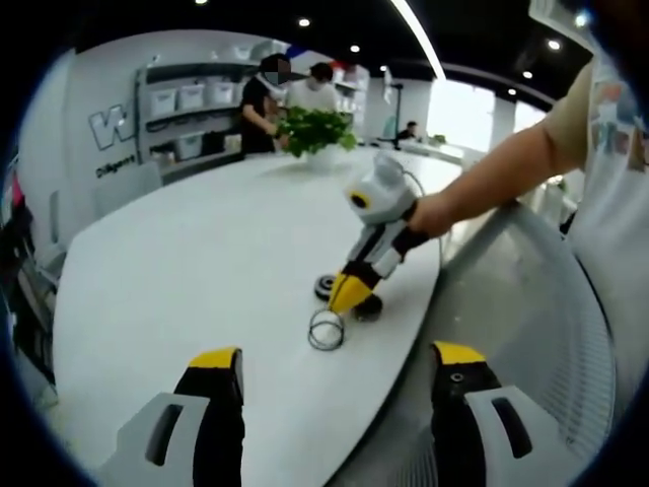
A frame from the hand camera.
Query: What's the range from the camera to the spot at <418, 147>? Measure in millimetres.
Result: about 3088 millimetres
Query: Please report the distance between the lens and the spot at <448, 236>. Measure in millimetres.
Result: about 482 millimetres
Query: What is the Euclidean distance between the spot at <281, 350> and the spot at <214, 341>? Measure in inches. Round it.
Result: about 4 inches
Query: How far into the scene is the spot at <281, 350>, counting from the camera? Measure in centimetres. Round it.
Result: about 23 centimetres
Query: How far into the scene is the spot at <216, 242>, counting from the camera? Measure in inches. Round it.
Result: about 16 inches
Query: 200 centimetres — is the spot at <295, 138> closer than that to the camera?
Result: yes
